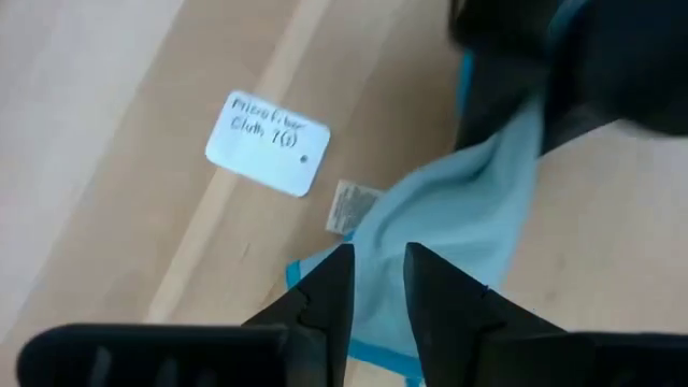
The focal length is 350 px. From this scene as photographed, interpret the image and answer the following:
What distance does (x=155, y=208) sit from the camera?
151mm

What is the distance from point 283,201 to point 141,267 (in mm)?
67

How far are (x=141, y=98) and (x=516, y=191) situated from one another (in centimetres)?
17.0

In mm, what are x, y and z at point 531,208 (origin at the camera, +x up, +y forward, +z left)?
(-5, 165, -88)

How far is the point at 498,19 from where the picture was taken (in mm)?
99

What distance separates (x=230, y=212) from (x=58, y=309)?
81 mm

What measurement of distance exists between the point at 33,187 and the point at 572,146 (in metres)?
0.247

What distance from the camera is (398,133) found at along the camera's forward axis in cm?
16.2

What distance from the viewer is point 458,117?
0.543ft

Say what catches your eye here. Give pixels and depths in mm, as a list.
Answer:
- light blue towel [452, 225]: 149 mm

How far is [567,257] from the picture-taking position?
0.164 meters

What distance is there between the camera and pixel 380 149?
0.529 ft

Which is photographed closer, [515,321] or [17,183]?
[515,321]

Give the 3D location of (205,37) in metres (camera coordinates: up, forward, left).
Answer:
(0.074, 0.159, 0.065)

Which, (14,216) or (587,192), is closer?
(14,216)

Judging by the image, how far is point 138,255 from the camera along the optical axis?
14.9 centimetres

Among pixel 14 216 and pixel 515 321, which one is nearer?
pixel 515 321

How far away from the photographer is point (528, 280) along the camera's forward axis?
162 millimetres
